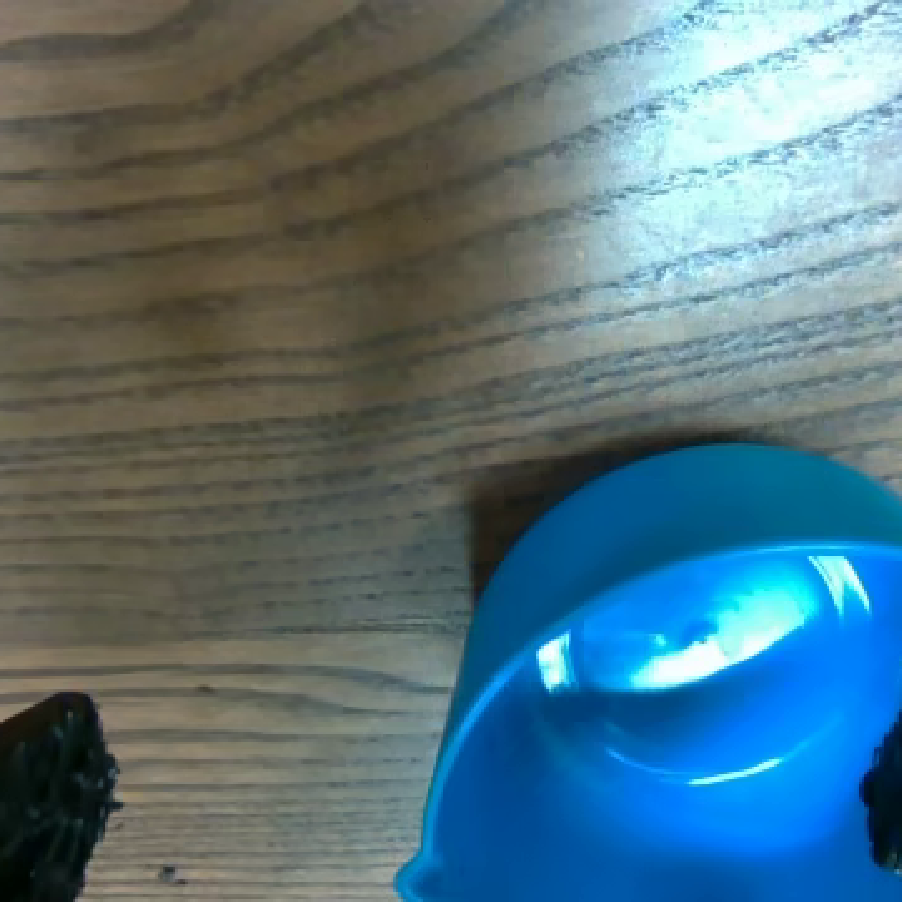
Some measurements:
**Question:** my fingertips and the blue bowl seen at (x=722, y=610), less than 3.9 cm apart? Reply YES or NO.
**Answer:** NO

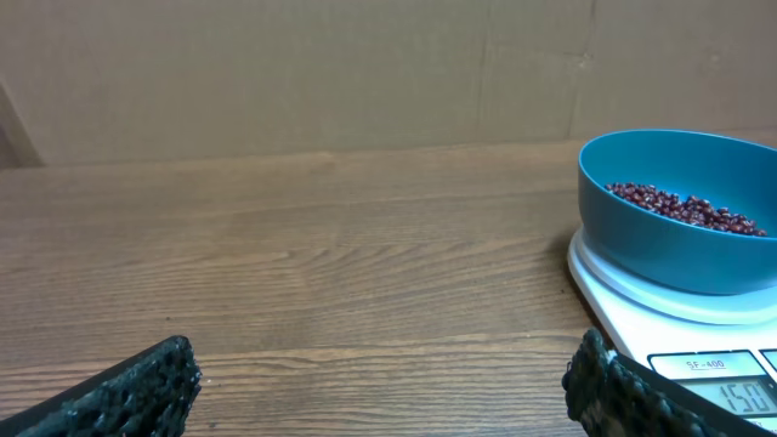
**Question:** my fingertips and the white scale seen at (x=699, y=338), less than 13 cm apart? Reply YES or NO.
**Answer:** NO

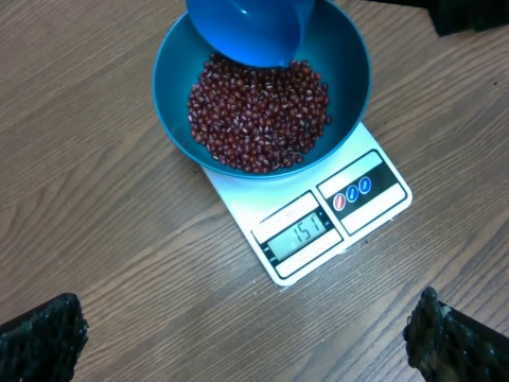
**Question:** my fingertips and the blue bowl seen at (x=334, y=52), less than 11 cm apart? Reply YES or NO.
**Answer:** NO

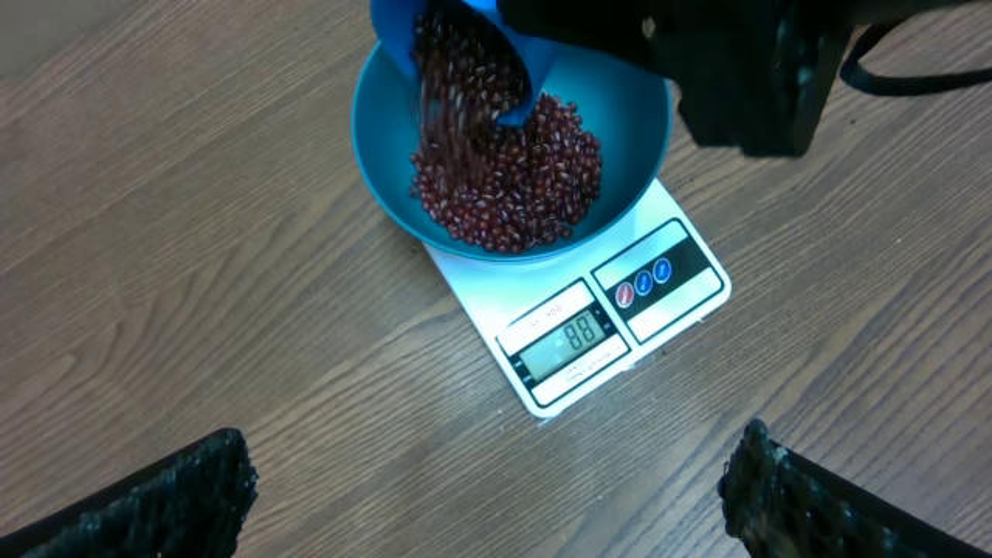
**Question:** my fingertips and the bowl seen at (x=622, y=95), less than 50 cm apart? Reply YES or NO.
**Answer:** YES

